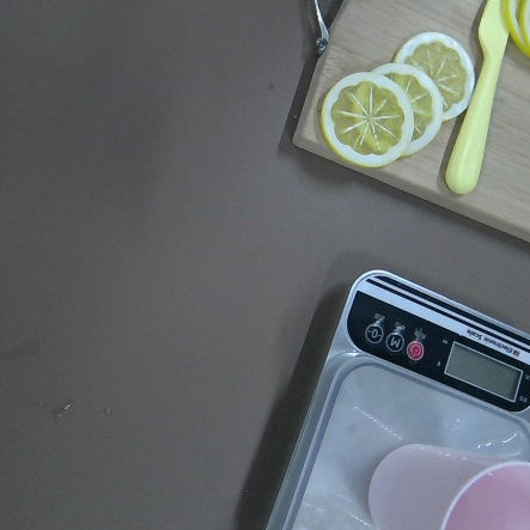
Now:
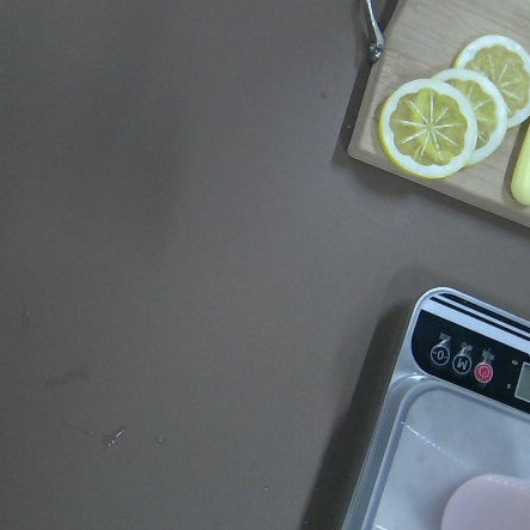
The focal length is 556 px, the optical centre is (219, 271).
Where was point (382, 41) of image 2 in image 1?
[327, 35]
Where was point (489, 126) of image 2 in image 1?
[426, 118]
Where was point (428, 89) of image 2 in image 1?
[368, 82]
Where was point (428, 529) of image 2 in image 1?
[358, 495]
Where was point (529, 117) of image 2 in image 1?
[464, 111]
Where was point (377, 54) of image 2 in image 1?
[322, 48]
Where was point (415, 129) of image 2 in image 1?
[355, 120]
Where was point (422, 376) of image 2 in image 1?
[357, 353]
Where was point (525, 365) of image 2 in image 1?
[455, 344]
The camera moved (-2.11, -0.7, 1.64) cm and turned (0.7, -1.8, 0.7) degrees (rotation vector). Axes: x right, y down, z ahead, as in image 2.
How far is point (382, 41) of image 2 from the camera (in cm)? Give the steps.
In image 1: (327, 35)
Lens distortion: small
With the camera's turn undone = (327, 35) rotated by (-0.7, 1.8, -0.7) degrees = (342, 40)
Disparity in x = 342 − 382 = -40 px
Pixels from centre = 342 − 219 = 123 px
Depth = (focal length × move right − pixels from centre × move ahead) ÷ disparity = (556 × (-2.11) − 123 × 1.64) ÷ (-40) = (-1173.16 − 201.72) ÷ (-40) = -1374.88 ÷ (-40) = 34.4 cm
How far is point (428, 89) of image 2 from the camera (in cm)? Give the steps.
In image 1: (368, 82)
Lens distortion: small
With the camera's turn undone = (368, 82) rotated by (-0.7, 1.8, -0.7) degrees = (384, 86)
Disparity in x = 384 − 428 = -44 px
Pixels from centre = 384 − 219 = 165 px
Depth = (focal length × move right − pixels from centre × move ahead) ÷ disparity = (556 × (-2.11) − 165 × 1.64) ÷ (-44) = (-1173.16 − 270.6) ÷ (-44) = -1443.76 ÷ (-44) = 32.8 cm
